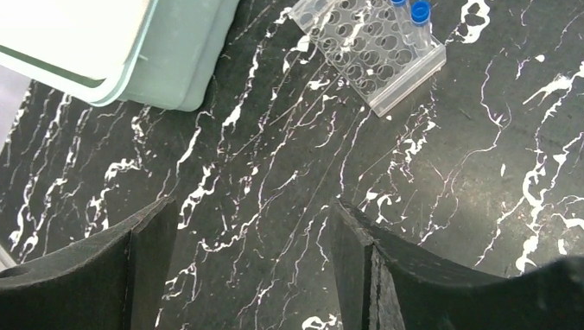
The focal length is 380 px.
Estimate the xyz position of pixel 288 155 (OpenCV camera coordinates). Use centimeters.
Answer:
(-0.4, -0.9, 38.7)

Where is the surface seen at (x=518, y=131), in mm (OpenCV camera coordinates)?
(183, -27, 312)

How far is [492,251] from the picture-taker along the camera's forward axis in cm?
31.0

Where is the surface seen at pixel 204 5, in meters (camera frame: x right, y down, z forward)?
(-0.086, -0.156, 0.360)

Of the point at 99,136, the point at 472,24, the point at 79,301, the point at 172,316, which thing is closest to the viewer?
the point at 79,301

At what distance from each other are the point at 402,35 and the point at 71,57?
0.924 ft

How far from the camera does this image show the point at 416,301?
0.210 feet

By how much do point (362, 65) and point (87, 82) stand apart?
9.72 inches

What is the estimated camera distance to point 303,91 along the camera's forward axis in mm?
389

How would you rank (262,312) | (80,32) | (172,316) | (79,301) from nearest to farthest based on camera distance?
(79,301)
(80,32)
(262,312)
(172,316)

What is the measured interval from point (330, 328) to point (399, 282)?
30.9 cm

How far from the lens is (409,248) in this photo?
0.301 ft

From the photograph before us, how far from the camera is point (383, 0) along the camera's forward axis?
35.6 centimetres

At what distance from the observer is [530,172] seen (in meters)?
0.306

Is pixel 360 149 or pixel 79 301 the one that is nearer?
pixel 79 301

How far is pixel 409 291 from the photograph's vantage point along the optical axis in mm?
67

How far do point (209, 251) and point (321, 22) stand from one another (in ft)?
0.883

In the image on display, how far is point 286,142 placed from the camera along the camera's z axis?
1.279 feet

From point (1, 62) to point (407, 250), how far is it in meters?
0.443

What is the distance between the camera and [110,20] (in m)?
0.292

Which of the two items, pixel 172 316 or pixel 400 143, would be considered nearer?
pixel 400 143

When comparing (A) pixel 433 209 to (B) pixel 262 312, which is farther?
(B) pixel 262 312

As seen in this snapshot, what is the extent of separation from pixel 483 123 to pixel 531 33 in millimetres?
83
